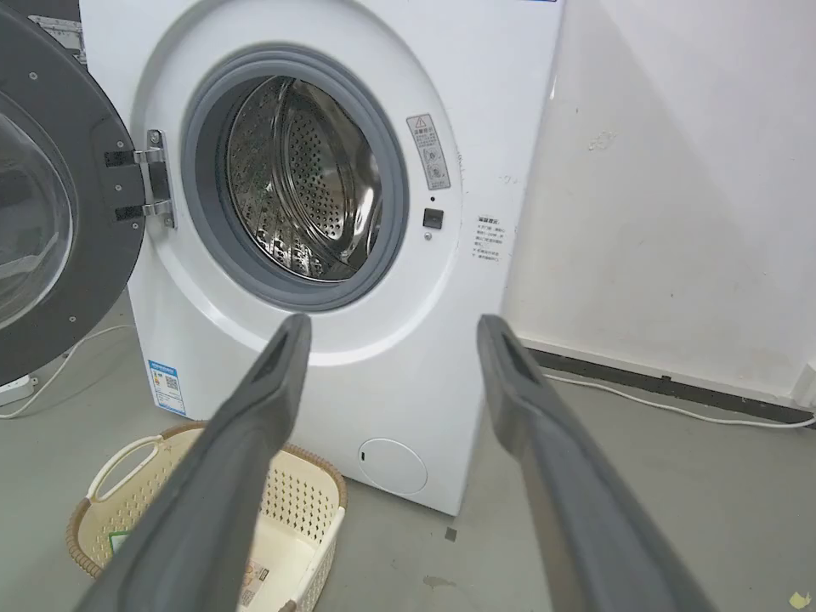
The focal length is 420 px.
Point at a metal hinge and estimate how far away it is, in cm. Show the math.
Location: (149, 158)
Opposite edges: (147, 135), (159, 217)
Size in pixels = sqrt((159 - 147)^2 + (217 - 135)^2) = 83 px
True size: about 11.5 cm
Depth = focal length * true size / size in pixels = 420 * 11.5 / 83 = 58.2 cm
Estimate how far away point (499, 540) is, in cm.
64.2
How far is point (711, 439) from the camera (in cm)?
86.4
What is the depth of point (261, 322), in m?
0.64
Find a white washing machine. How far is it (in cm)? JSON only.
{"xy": [322, 121], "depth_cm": 77.3}
